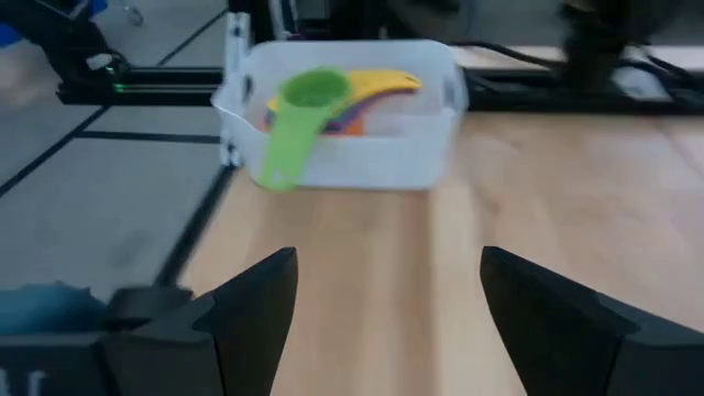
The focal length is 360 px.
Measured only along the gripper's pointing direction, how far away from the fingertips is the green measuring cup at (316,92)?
22.1 centimetres

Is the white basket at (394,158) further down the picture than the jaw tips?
no

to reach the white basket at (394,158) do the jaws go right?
yes

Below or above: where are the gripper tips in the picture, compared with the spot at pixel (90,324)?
above

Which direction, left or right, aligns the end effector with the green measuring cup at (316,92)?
left

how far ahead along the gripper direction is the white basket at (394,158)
17.9 centimetres

